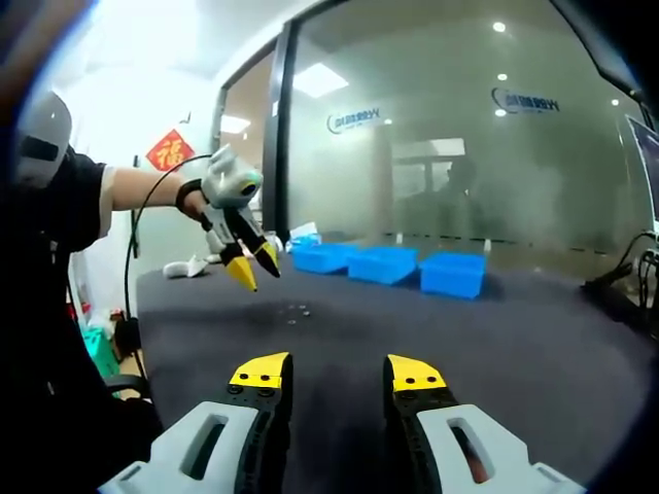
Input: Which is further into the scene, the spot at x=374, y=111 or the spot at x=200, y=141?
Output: The spot at x=200, y=141
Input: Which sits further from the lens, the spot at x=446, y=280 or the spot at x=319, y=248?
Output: The spot at x=319, y=248
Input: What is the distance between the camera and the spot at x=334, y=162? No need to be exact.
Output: 82 centimetres
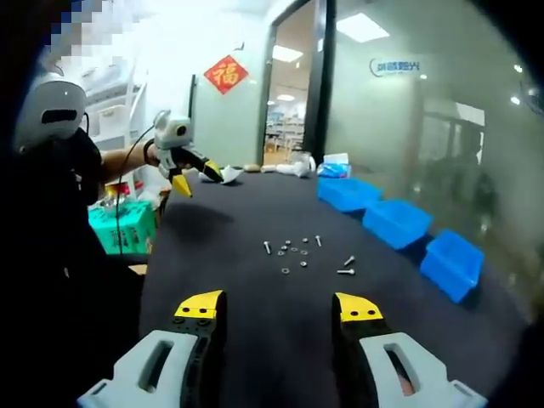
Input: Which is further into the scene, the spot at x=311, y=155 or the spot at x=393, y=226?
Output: The spot at x=311, y=155
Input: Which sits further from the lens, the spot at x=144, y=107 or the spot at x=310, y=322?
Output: The spot at x=144, y=107
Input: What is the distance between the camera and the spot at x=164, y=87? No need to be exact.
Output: 118 centimetres
